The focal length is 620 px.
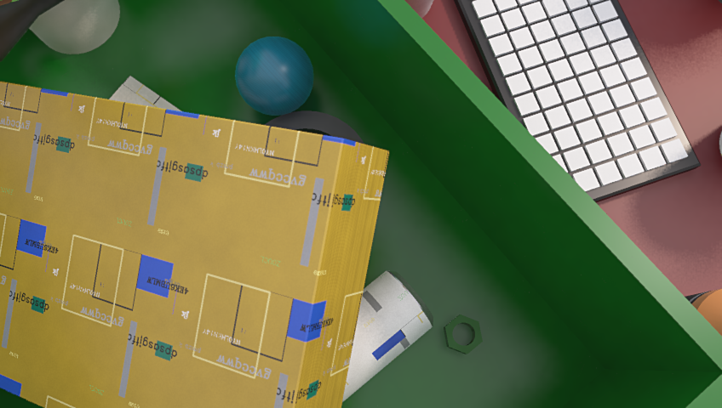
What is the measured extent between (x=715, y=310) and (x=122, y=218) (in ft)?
1.185

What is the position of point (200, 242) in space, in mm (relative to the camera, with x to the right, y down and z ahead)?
(-87, 21, 340)

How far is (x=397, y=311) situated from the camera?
1.424 feet

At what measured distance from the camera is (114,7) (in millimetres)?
546

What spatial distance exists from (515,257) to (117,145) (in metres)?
0.293

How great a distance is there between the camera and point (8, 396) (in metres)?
0.478

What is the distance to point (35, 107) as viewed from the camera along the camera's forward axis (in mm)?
394

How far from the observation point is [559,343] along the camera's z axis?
477mm

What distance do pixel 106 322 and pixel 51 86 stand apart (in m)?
0.273

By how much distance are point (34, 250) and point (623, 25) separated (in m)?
0.485

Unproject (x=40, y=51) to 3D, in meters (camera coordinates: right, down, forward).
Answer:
(-0.283, -0.135, 0.550)

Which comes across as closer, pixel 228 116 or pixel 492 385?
pixel 492 385

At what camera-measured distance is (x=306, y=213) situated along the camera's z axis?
1.030 feet

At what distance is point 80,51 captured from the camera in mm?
545

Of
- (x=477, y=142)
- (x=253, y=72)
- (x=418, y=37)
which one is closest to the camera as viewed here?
(x=418, y=37)

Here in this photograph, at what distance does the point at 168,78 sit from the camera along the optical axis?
0.541m

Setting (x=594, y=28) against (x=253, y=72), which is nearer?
(x=253, y=72)

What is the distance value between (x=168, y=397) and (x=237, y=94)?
0.276 meters

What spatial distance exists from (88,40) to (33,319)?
260 mm

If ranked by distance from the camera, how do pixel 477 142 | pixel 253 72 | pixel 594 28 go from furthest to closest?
pixel 594 28 → pixel 253 72 → pixel 477 142

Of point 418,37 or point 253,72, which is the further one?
point 253,72

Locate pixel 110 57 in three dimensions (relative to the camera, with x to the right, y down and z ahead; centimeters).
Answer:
(-22.0, -12.9, 54.7)

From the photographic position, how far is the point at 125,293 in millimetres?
360
